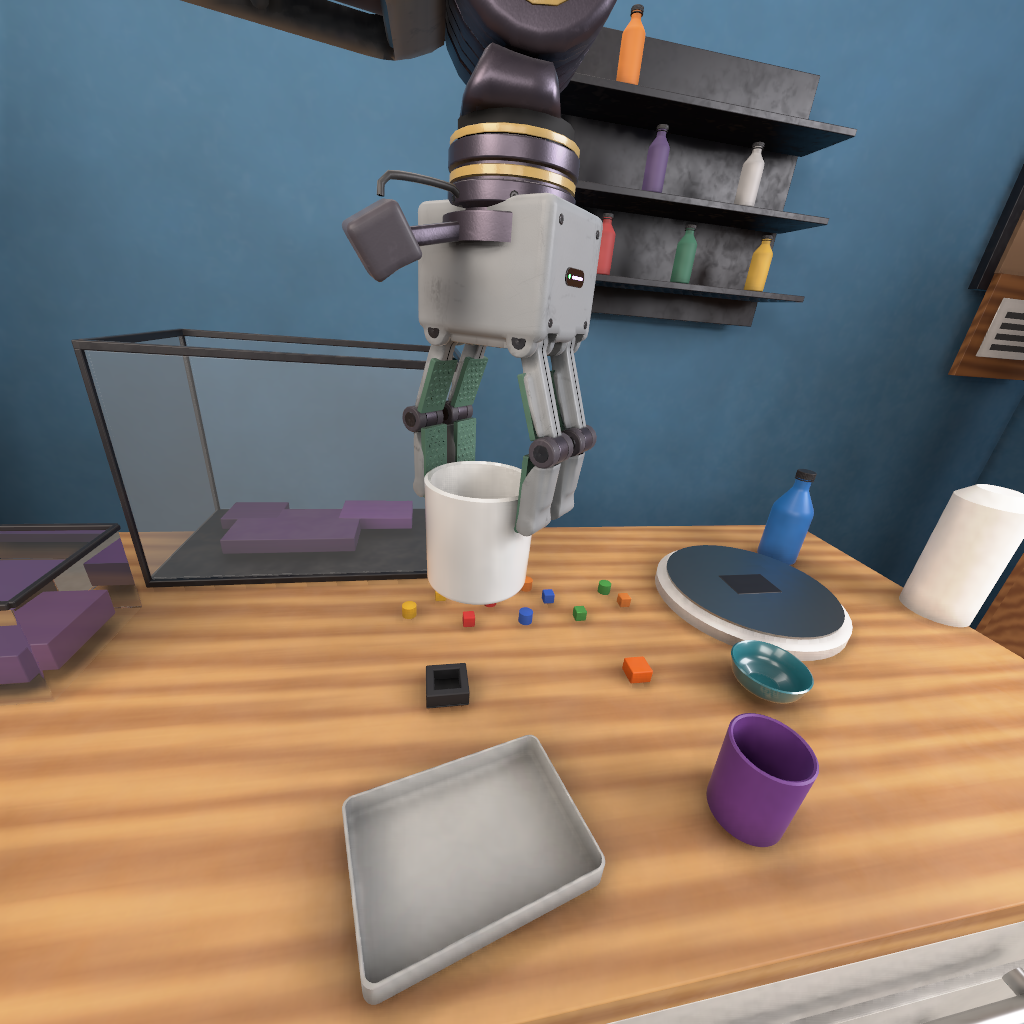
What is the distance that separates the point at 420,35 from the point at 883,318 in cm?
195.1

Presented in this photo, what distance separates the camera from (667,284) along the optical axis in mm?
1131

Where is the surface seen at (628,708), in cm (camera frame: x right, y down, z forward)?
(14.8, 24.9, 56.6)

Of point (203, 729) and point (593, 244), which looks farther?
point (203, 729)

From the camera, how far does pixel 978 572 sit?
2.454 ft

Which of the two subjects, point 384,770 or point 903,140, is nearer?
point 384,770

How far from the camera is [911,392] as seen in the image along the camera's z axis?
169.9cm

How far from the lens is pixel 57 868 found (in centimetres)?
36.7

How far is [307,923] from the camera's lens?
1.141 feet

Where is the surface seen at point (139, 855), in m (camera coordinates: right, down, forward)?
(-0.317, 0.292, 0.380)

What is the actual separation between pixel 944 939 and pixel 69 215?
1918mm

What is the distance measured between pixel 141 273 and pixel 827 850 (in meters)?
1.699

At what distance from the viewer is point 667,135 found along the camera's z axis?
1142mm

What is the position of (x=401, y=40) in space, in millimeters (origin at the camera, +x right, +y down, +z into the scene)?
(-49, -210, 199)

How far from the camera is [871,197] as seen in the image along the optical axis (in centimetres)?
137.4

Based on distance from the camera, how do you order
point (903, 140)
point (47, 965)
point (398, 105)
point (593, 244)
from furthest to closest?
point (903, 140) → point (398, 105) → point (47, 965) → point (593, 244)

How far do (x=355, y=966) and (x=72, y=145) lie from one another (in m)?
1.610

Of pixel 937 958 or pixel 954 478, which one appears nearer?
pixel 937 958

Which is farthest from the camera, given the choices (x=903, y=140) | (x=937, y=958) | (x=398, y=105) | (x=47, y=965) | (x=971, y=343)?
(x=971, y=343)

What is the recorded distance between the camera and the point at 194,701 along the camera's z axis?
0.524 m

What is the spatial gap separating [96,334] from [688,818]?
164.1 centimetres

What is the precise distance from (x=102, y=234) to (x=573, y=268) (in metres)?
1.454

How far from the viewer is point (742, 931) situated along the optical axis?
365 mm
